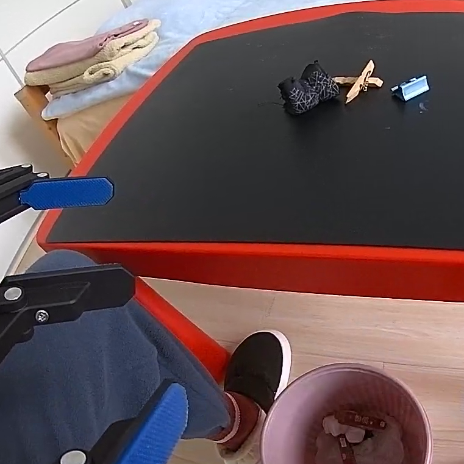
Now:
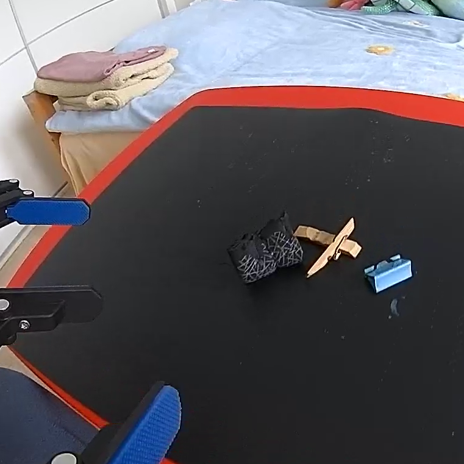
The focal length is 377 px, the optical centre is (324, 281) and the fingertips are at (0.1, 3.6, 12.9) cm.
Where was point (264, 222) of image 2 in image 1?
[302, 68]
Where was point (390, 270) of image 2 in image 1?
[412, 82]
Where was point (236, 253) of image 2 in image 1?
[286, 86]
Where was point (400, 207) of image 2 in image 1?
[405, 57]
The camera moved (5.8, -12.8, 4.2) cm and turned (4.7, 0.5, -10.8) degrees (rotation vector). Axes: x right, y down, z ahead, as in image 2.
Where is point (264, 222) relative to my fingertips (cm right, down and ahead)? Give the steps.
Match in image 1: (302, 68)
Lens distortion: too large to triangulate
Estimated depth ≈ 33.7 cm
Right of the camera = (x - centre x) · depth / focal length = (264 - 324) · 33.7 / 377 = -5.4 cm
Down from the camera = (y - centre y) · depth / focal length = (222 - 281) · 33.7 / 377 = -5.3 cm
Offset = (right, down, depth) - fingertips = (-5.4, -5.3, 33.7) - (0.1, 3.6, 12.9) = (-5.5, -8.9, 20.8) cm
Would the fingertips close on that exact spot? no
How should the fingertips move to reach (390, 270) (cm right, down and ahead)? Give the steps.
Match in image 1: (412, 82)
Lens distortion: too large to triangulate
Estimated depth ≈ 27.1 cm
Right of the camera = (x - centre x) · depth / focal length = (390 - 324) · 27.1 / 377 = 4.7 cm
Down from the camera = (y - centre y) · depth / focal length = (270 - 281) · 27.1 / 377 = -0.8 cm
Offset = (right, down, depth) - fingertips = (4.7, -0.8, 27.1) - (0.1, 3.6, 12.9) = (4.6, -4.4, 14.2) cm
Would the fingertips close on that exact spot? no
